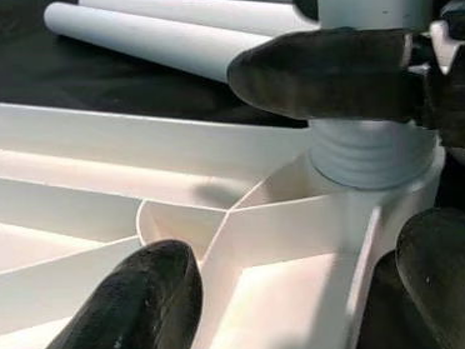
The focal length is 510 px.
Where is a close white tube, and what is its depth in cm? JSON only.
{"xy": [198, 49], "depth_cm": 28.2}
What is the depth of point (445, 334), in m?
0.086
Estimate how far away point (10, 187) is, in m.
0.200
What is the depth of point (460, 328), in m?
0.081
